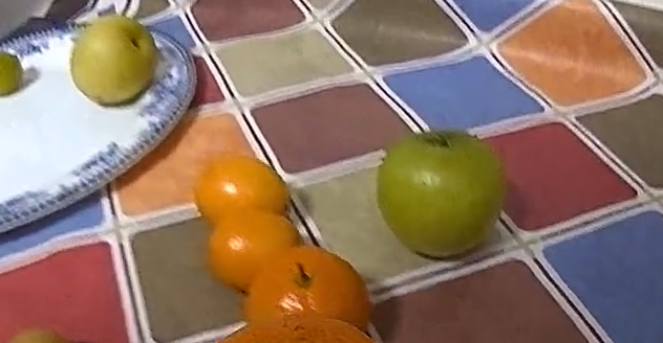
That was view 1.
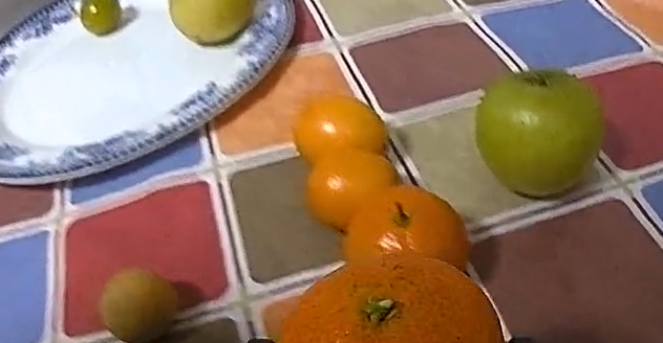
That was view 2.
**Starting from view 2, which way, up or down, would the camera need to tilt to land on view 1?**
up

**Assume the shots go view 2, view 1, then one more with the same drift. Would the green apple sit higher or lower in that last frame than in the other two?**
lower

